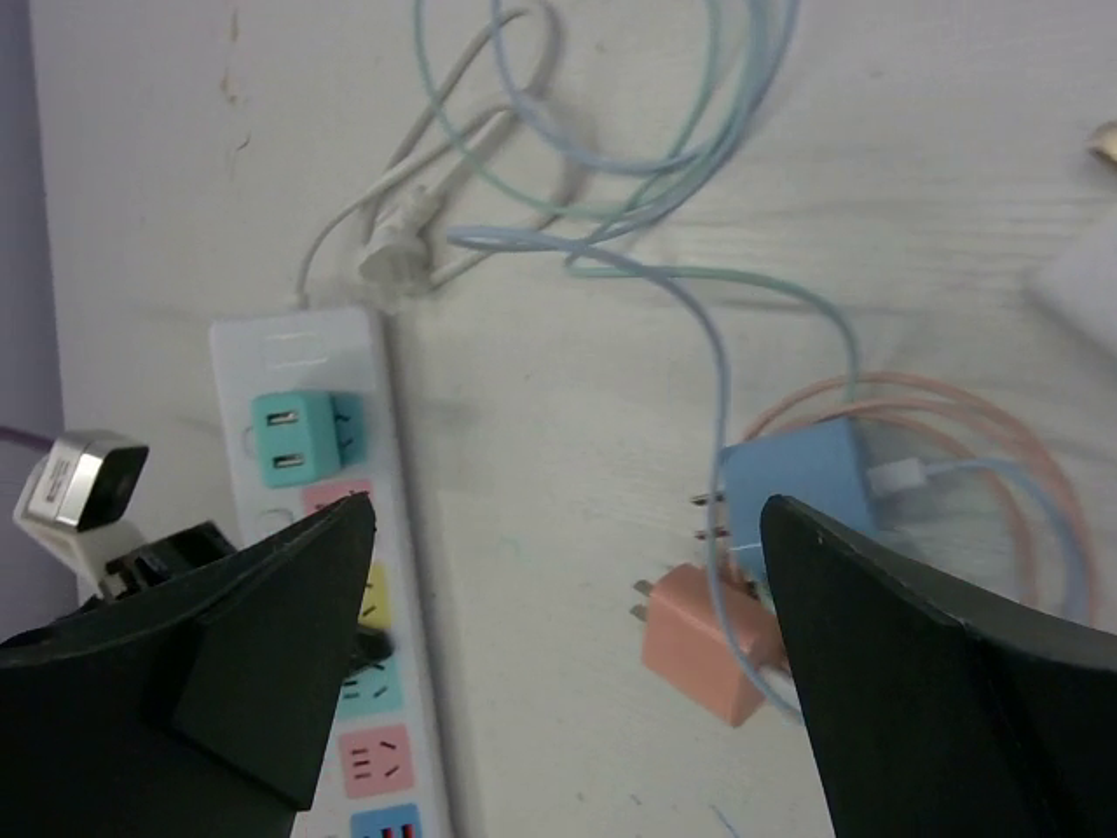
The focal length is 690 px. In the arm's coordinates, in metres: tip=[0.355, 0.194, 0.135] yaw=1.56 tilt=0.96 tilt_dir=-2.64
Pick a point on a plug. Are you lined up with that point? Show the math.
Plug: pixel (688, 653)
Spot straight below the gripper: (727, 467)
Error right in the picture ≈ -0.015 m
Error up in the picture ≈ -0.068 m
Picture right, in the arm's axes = (cos(yaw), sin(yaw)) = (cos(1.56), sin(1.56)) = (0.011, 1.000)
Picture up, in the arm's axes = (-sin(yaw), cos(yaw)) = (-1.000, 0.011)
Move = error right × picture right + error up × picture up = -0.015 × (0.011, 1.000) + (-0.068) × (-1.000, 0.011) = (0.068, -0.016) m
Goal = tip + move = (0.355, 0.194) + (0.068, -0.016) = (0.423, 0.178) m
Distance to move = √(0.068² + (-0.016)²) = 0.070 m
Lined up (within 0.02 m)? 0.070 ≥ 0.02, so no
